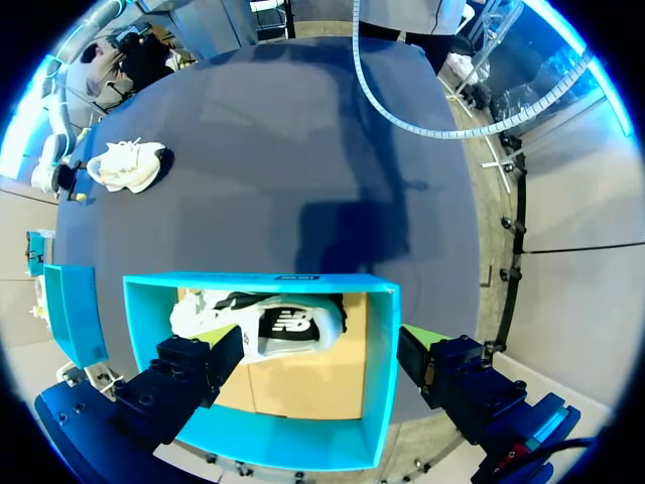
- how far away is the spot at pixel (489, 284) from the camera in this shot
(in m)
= 1.083
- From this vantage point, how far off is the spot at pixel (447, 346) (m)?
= 0.071
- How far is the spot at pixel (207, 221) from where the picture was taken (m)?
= 0.355
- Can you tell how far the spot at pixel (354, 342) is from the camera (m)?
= 0.329
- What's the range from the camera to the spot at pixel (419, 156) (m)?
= 0.351
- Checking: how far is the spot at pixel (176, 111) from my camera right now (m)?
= 0.379
